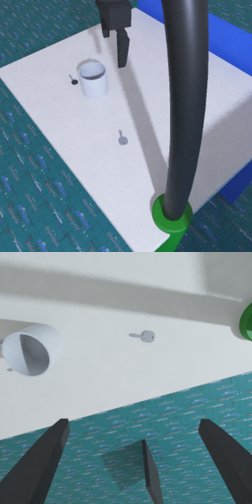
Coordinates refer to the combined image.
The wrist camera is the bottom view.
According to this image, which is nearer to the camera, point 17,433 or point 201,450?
point 17,433

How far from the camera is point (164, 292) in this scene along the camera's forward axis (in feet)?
1.087

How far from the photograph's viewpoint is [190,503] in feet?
6.859

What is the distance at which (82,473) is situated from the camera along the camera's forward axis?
1.850 metres

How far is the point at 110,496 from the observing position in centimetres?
204.1

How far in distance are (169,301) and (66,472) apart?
2.023 m

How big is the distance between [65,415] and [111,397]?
13.9 cm

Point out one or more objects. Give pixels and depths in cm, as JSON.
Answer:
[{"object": "mug", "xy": [32, 351], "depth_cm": 38.3}, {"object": "key", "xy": [146, 336], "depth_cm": 36.6}]

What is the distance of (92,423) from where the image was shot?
5.013ft

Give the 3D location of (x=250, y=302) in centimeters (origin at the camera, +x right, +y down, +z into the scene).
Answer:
(24.1, -14.6, 33.8)

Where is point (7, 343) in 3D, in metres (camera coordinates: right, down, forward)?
(-0.210, -0.060, 0.309)

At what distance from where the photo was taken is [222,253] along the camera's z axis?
0.302 metres

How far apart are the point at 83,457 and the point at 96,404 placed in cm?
151.4

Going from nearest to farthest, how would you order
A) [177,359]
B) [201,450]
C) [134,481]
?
[177,359]
[201,450]
[134,481]

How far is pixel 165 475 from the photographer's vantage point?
1.848 meters

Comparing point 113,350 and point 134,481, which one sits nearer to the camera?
point 113,350

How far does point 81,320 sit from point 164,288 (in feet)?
0.574

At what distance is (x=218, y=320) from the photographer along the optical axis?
354 mm
